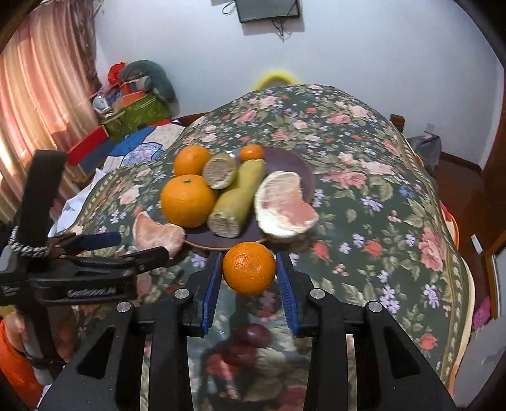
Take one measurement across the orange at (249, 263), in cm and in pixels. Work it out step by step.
True size ≈ 3.3 cm
Opposite edges: (249, 242), (249, 295)
Size in pixels = 295 − 242 = 53 px
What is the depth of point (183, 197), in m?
0.196
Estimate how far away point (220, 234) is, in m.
0.204
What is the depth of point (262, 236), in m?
0.184
